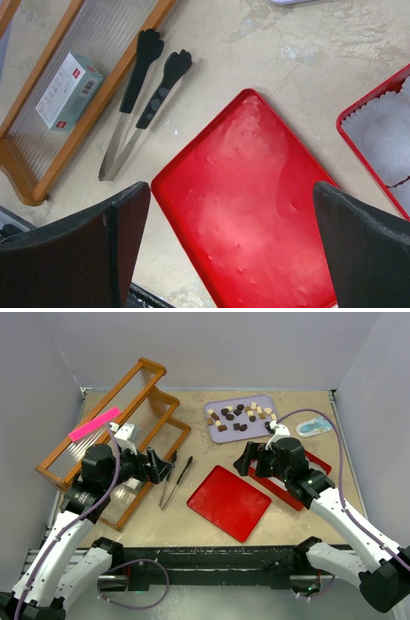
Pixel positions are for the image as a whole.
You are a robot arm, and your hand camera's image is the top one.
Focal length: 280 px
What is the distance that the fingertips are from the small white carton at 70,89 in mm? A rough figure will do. 374
